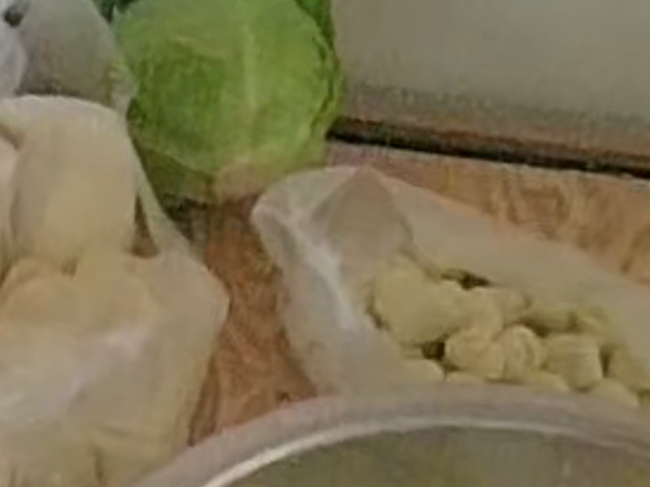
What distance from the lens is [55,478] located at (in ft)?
1.884

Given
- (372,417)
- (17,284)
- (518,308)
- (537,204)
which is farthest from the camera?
(537,204)

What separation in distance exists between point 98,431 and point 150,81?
253 mm

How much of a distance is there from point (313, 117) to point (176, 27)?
90mm

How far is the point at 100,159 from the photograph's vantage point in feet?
2.179

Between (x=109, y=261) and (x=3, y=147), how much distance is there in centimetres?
7.2

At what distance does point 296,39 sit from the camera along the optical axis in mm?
769

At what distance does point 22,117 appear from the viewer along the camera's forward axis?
25.33 inches

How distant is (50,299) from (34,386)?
0.447 feet

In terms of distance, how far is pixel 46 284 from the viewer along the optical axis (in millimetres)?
641

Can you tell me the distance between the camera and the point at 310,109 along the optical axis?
78.3 centimetres

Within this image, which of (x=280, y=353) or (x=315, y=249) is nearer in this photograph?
(x=315, y=249)

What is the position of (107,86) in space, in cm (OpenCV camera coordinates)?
(-10.6, -7.6, 68.0)

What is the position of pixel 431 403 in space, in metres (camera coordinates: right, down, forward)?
(0.041, 0.062, 0.537)

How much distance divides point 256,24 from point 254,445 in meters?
0.308

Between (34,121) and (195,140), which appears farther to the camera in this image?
(195,140)

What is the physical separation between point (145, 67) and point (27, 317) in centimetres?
20.6

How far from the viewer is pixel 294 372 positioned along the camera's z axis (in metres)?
0.711

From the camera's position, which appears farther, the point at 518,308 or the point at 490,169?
the point at 490,169

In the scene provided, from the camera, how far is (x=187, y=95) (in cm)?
75.7

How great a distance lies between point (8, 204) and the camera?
0.641 meters

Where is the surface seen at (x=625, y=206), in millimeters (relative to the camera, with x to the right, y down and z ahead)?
(186, -22, 869)

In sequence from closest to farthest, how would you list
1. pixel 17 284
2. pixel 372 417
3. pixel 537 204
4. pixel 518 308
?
1. pixel 372 417
2. pixel 17 284
3. pixel 518 308
4. pixel 537 204
